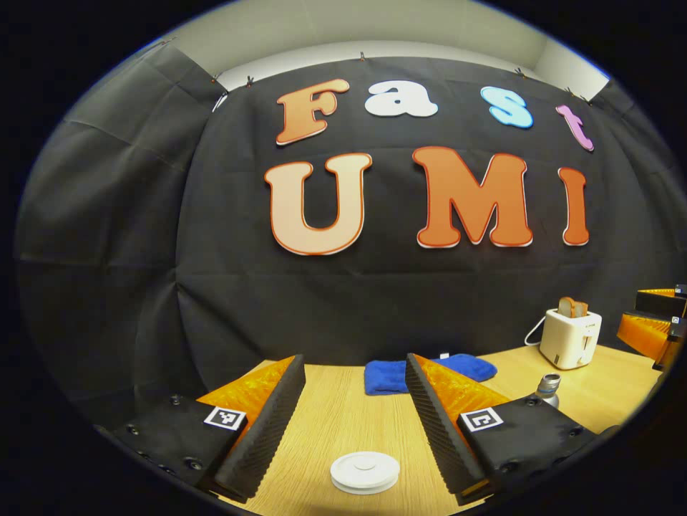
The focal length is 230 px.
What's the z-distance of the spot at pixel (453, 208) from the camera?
About 55.9 cm.
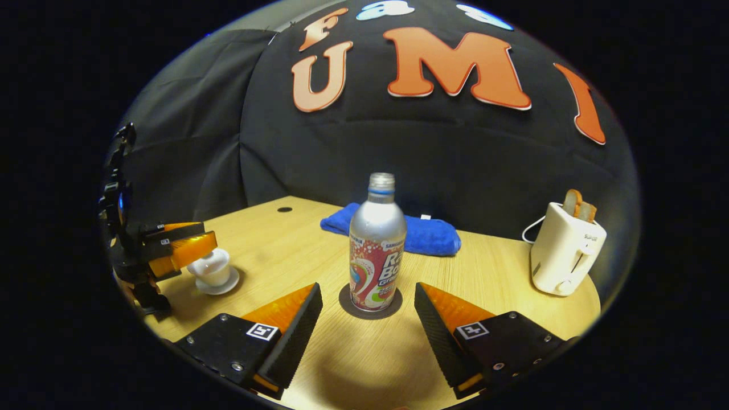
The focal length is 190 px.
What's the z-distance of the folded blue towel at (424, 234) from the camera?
About 37.4 cm.
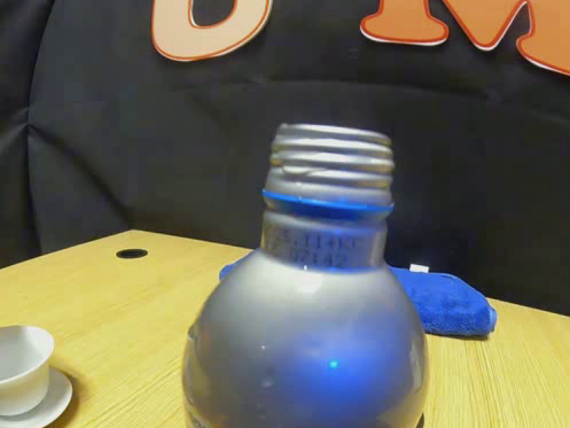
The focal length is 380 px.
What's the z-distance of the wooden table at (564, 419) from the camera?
About 19.0 cm.
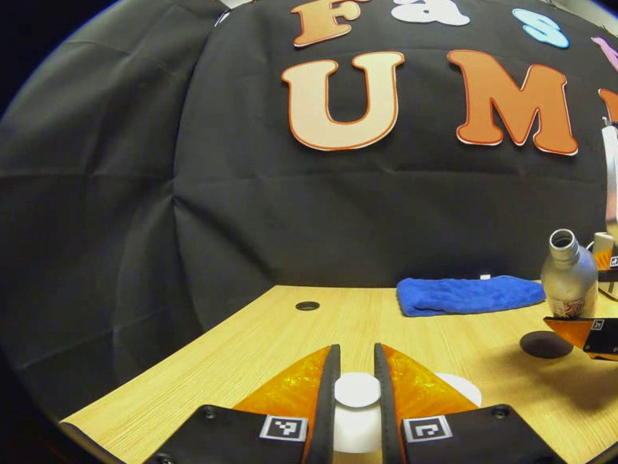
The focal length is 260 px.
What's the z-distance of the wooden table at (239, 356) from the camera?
About 35.8 cm.
